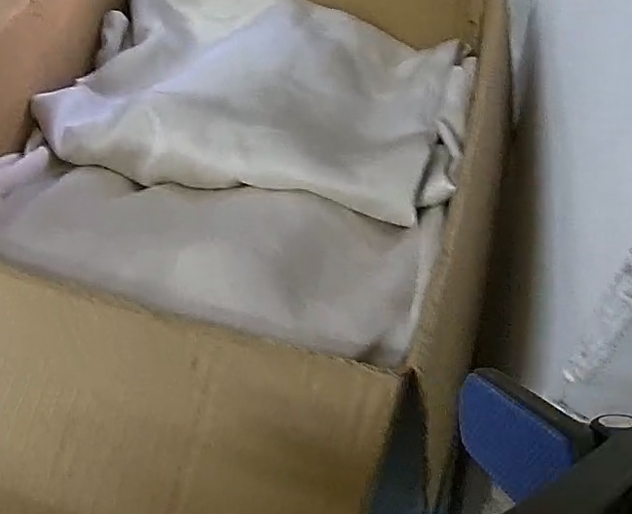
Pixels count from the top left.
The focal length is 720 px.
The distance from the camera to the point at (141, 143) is 42cm.
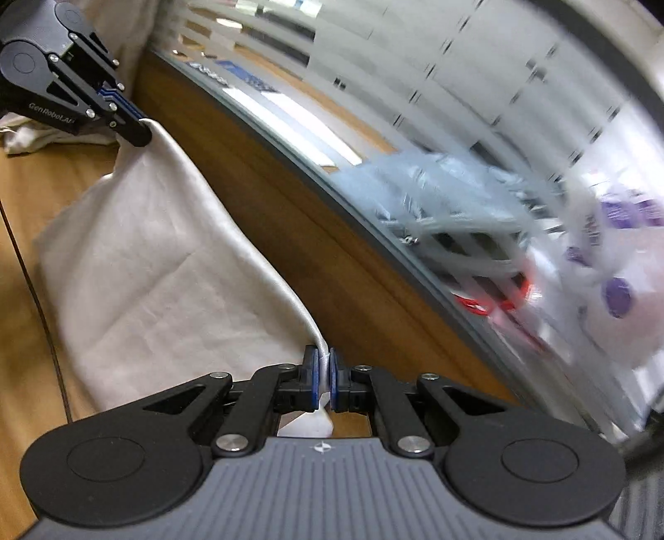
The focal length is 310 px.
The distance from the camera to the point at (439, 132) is 16cm.
